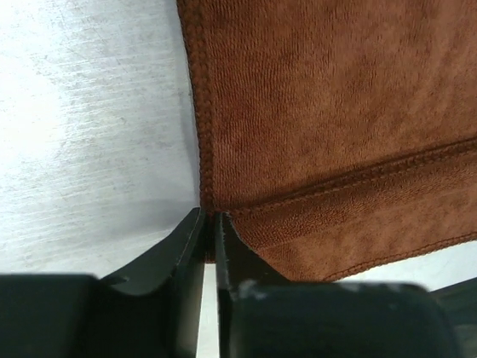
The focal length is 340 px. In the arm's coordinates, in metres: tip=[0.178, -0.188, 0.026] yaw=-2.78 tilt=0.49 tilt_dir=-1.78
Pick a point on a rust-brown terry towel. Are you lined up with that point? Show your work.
Rust-brown terry towel: pixel (344, 85)
Where the gripper would land: (205, 210)
Gap right in the image ≈ 0.061 m
Gap up in the image ≈ 0.054 m
Image right, in the arm's axes = (cos(yaw), sin(yaw)) = (cos(-2.78), sin(-2.78)) = (-0.935, -0.354)
Image up, in the arm's axes = (-sin(yaw), cos(yaw)) = (0.354, -0.935)
Move = gap right * image right + gap up * image up = 0.061 * (-0.935, -0.354) + 0.054 * (0.354, -0.935) = (-0.038, -0.072) m
Goal = tip + move = (0.178, -0.188) + (-0.038, -0.072) = (0.140, -0.260) m
Distance to move = sqrt((-0.038)^2 + (-0.072)^2) = 0.081 m
Lined up (within 0.02 m)? 0.081 >= 0.02, so no
